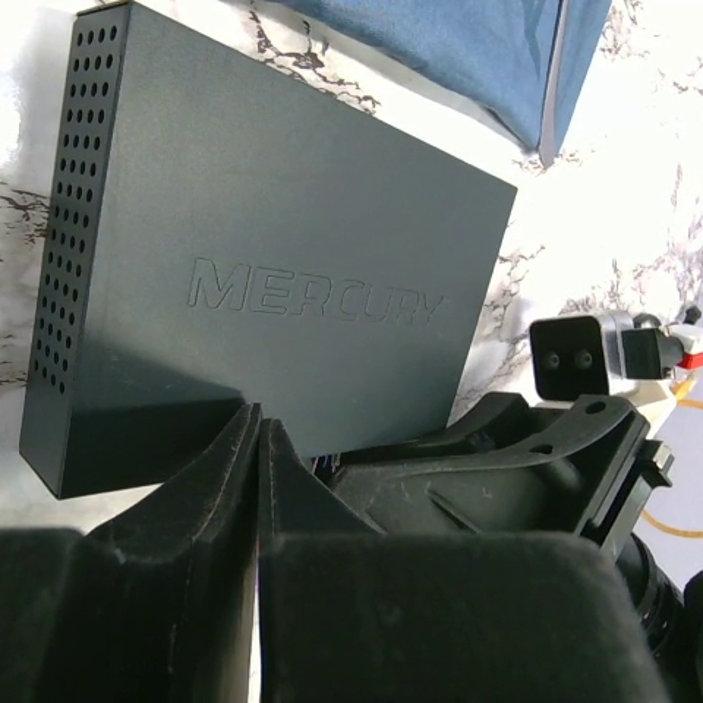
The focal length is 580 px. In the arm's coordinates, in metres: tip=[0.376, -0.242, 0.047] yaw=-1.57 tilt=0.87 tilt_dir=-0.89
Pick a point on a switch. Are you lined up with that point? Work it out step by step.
Switch: at (277, 249)
Where the gripper would land if lowered straight down: (190, 394)
Offset right in the image ≈ 0.011 m
Offset up in the image ≈ 0.045 m
Image right, in the arm's axes = (cos(yaw), sin(yaw)) = (cos(-1.57), sin(-1.57)) = (0.001, -1.000)
Image up, in the arm's axes = (-sin(yaw), cos(yaw)) = (1.000, 0.001)
Move = offset right × image right + offset up × image up = 0.011 × (0.001, -1.000) + 0.045 × (1.000, 0.001) = (0.045, -0.011) m
New position = tip + move = (0.376, -0.242) + (0.045, -0.011) = (0.421, -0.253) m
Distance to move = √(0.045² + (-0.011)²) = 0.046 m
Lined up (within 0.02 m)? 0.046 ≥ 0.02, so no
